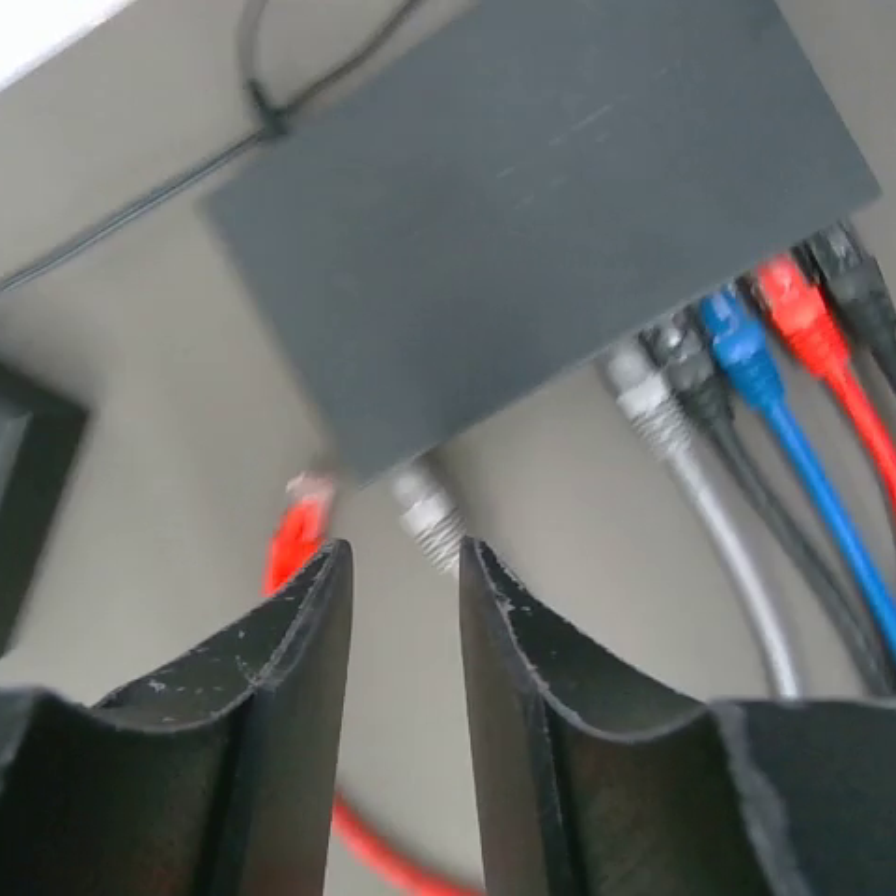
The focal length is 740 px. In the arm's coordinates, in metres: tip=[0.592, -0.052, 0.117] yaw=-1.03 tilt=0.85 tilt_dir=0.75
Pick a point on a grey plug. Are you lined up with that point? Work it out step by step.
Grey plug: at (426, 510)
Going straight down, the gripper lands at: (473, 503)
Error right in the image: about -0.013 m
Error up in the image: about -0.002 m
Image right, in the arm's axes = (cos(yaw), sin(yaw)) = (cos(-1.03), sin(-1.03)) = (0.515, -0.857)
Image up, in the arm's axes = (-sin(yaw), cos(yaw)) = (0.857, 0.515)
Move = error right * image right + error up * image up = -0.013 * (0.515, -0.857) + (-0.002) * (0.857, 0.515) = (-0.008, 0.010) m
Goal = tip + move = (0.592, -0.052) + (-0.008, 0.010) = (0.584, -0.042) m
Length of the move = sqrt((-0.008)^2 + 0.010^2) = 0.013 m
Lined up (within 0.02 m)? 0.013 < 0.02, so yes
